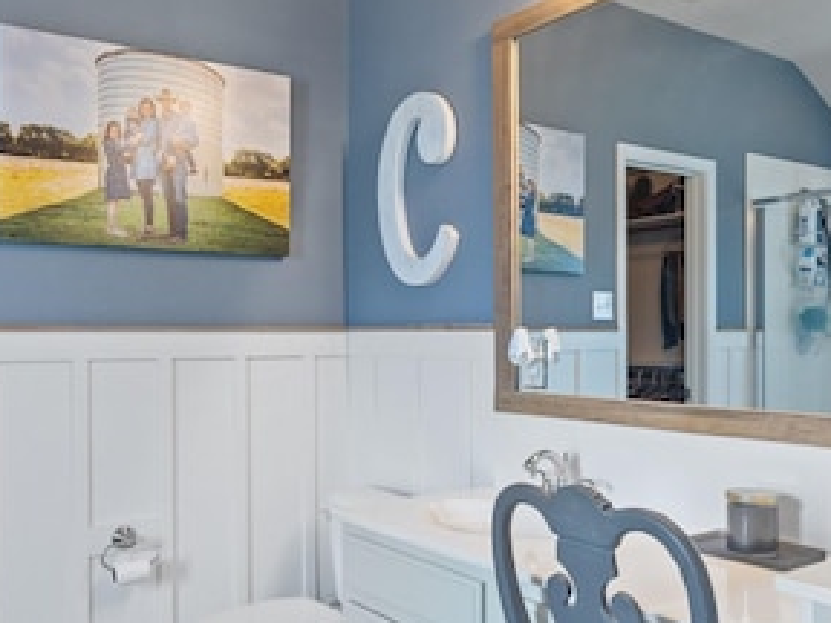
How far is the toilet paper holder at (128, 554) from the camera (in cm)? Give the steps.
Edges: (98, 554), (160, 554)
Physical size ~ 17.8 cm
Size in the image = 160 - 98 = 62 px
Focal length ~ 890 px
Depth = focal length * physical size / size in the image = 890 * 17.8 / 62 = 255.5 cm
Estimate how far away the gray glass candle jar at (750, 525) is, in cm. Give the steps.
Edges: (752, 488), (752, 554)
Physical size ~ 12.2 cm
Size in the image = 554 - 488 = 66 px
Depth = focal length * physical size / size in the image = 890 * 12.2 / 66 = 164.5 cm
